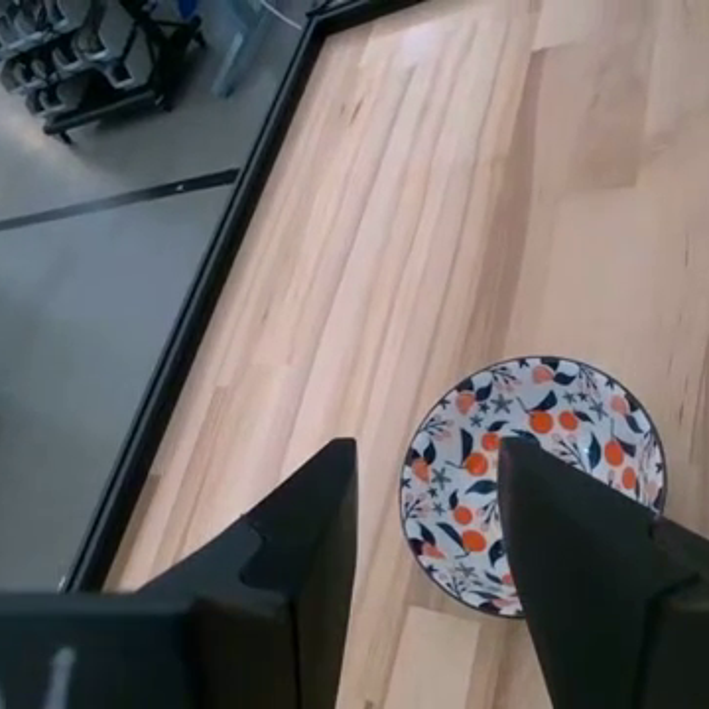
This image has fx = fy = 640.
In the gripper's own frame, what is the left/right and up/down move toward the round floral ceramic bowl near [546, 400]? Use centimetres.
7.6 centimetres to the right and 7.2 centimetres down.
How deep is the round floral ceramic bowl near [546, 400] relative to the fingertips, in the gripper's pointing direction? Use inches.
Roughly 7.8 inches.
